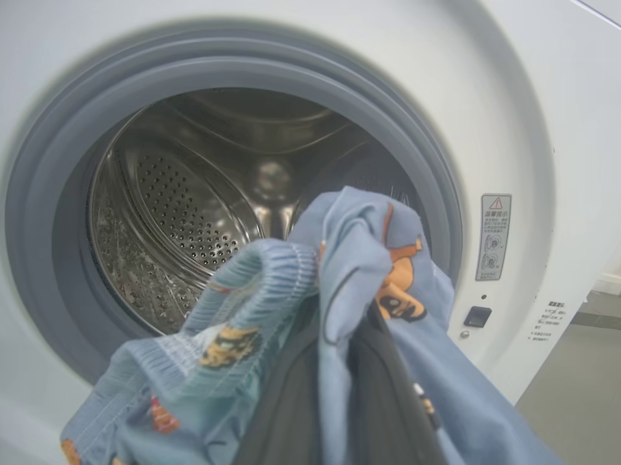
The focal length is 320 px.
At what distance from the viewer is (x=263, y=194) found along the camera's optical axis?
1.944 ft

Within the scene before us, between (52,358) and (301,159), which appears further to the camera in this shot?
(301,159)

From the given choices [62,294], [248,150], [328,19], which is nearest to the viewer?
[328,19]

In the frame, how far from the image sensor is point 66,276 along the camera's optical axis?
25.2 cm

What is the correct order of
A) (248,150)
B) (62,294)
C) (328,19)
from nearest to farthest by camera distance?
(328,19), (62,294), (248,150)

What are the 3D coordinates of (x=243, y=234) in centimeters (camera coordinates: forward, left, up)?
(62.4, 12.6, -0.4)

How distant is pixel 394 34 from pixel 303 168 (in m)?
0.417

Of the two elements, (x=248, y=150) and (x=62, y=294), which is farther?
(x=248, y=150)

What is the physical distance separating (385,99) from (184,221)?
0.524 metres

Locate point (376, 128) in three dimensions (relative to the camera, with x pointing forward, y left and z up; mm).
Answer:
(179, -37, 59)

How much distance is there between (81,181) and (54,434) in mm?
220

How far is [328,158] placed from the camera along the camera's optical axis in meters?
0.566

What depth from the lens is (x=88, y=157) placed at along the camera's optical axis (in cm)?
23.5

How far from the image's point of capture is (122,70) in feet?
0.574

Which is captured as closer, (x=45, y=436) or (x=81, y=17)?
(x=81, y=17)

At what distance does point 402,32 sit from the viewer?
0.160 metres

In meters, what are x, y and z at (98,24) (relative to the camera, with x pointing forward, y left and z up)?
(0.165, 0.103, 0.101)

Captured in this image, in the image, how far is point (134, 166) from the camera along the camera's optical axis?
1.872 feet

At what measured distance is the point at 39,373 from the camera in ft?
0.833

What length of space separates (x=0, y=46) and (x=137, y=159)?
0.423 m

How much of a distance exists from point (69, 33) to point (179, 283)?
0.493m

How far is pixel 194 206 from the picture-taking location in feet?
1.992

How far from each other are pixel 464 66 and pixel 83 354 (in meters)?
0.333
